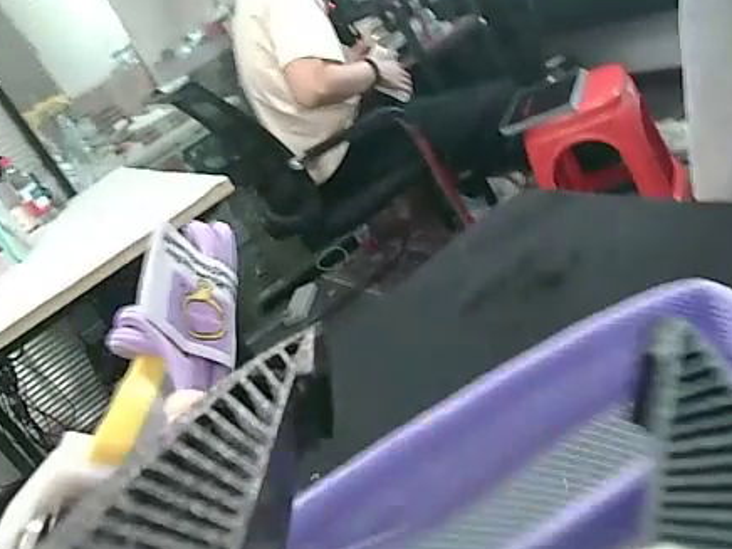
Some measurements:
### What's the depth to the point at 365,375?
Roughly 56.4cm from the viewpoint.

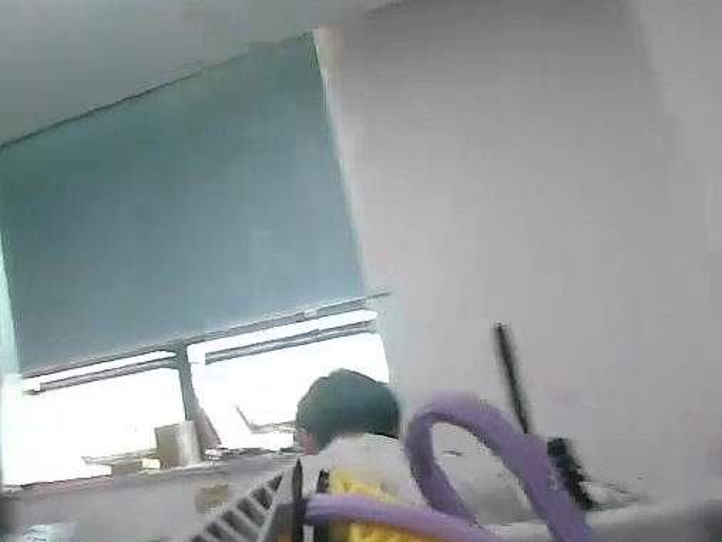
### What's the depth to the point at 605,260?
Roughly 148.1cm from the viewpoint.

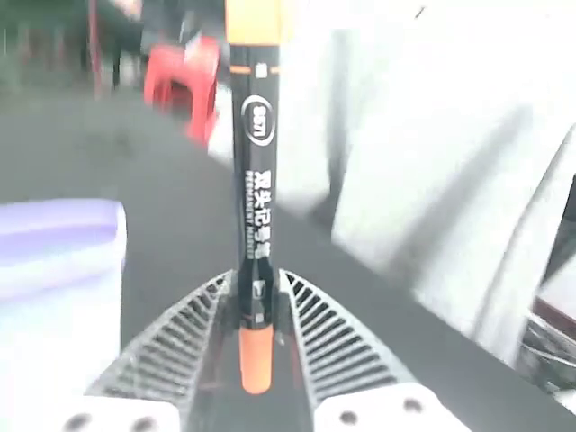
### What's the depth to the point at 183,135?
Roughly 63.7cm from the viewpoint.

